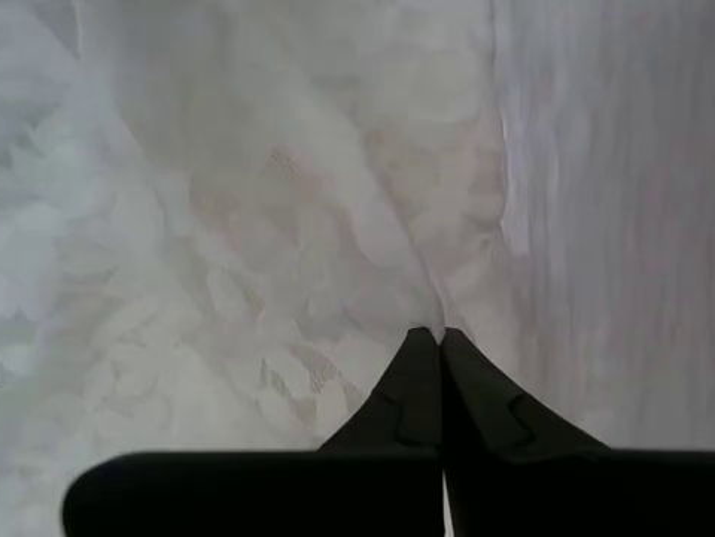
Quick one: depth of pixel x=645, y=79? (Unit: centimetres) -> About 16.7 centimetres
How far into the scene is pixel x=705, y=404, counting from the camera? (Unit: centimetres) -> About 17.5 centimetres
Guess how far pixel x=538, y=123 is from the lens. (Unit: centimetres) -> About 16.5 centimetres
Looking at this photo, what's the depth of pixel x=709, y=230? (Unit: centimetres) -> About 17.2 centimetres
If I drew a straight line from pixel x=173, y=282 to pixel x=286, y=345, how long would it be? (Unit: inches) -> About 1.8 inches
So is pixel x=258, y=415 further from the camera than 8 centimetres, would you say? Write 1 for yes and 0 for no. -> 1
